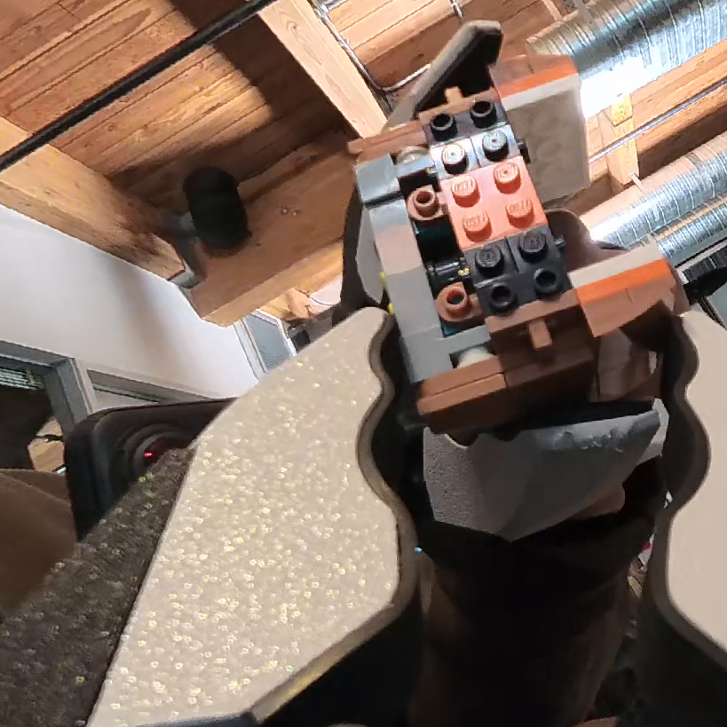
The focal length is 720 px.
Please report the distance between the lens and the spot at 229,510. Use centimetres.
Approximately 8.8 centimetres.

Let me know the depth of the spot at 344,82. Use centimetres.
Its depth is about 300.0 centimetres.

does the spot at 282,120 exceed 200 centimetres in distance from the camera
yep

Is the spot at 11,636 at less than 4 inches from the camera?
yep

